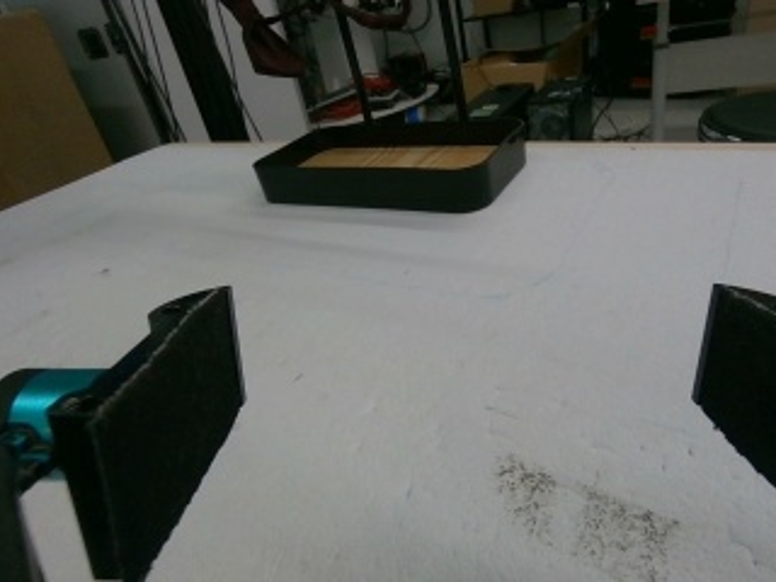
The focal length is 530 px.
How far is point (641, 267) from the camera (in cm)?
24.8
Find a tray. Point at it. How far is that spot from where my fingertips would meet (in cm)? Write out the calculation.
Where the fingertips would meet: at (453, 321), depth ≈ 11.2 cm
Tray: at (389, 175), depth ≈ 34.9 cm
Forward = object depth - fingertip depth = 34.9 - 11.2 = 23.7 cm
Right of the fingertips ≈ -2.3 cm
Down from the fingertips ≈ -8.2 cm
Straight-line distance = √(forward² + right² + down²) = √(23.7² + (-2.3)² + (-8.2)²) = 25.2 cm
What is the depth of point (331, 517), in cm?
16.5
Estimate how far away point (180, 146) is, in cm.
66.8
